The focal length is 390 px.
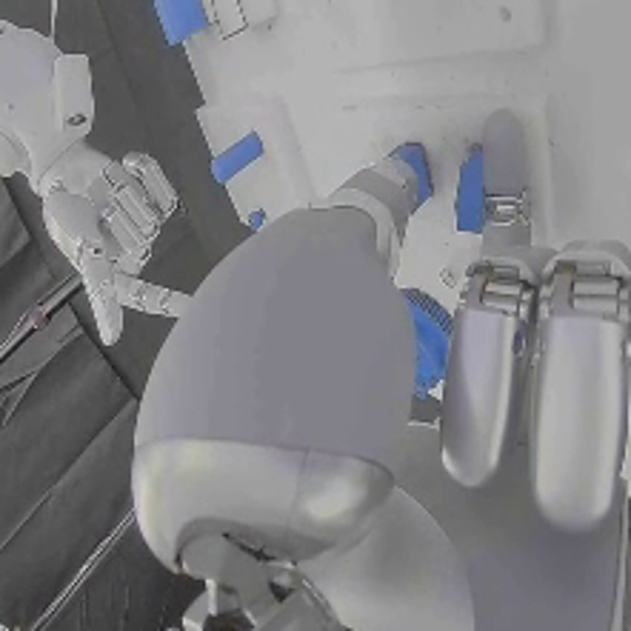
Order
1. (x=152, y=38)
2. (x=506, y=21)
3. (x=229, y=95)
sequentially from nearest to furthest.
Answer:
(x=506, y=21), (x=229, y=95), (x=152, y=38)

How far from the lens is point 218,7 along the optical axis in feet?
0.672

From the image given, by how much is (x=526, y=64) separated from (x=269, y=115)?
178 mm

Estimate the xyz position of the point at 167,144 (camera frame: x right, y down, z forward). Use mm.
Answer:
(-270, -225, 645)

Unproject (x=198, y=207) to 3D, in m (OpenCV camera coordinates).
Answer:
(-0.207, -0.142, 0.663)

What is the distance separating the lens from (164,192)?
0.342 metres

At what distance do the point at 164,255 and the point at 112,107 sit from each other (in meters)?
0.402

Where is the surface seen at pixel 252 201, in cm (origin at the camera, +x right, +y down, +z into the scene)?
(-5.7, -7.9, 34.3)

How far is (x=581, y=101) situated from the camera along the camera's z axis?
0.316ft

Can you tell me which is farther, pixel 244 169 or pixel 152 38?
pixel 152 38

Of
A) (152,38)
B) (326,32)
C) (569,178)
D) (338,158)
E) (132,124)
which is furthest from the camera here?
(132,124)

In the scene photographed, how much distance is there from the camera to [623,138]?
9.1 centimetres

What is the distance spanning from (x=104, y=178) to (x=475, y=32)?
326 mm

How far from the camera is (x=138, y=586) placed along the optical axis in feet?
3.439

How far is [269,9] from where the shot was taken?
19.2 cm

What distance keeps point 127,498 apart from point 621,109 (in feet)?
4.867

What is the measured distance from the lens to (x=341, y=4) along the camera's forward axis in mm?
146

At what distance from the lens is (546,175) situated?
0.118m

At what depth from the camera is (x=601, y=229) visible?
0.383 feet

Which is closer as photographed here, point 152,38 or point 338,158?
point 338,158

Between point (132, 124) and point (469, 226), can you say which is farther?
point (132, 124)

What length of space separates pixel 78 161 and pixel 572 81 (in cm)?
36.9

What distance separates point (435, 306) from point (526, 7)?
0.516 feet
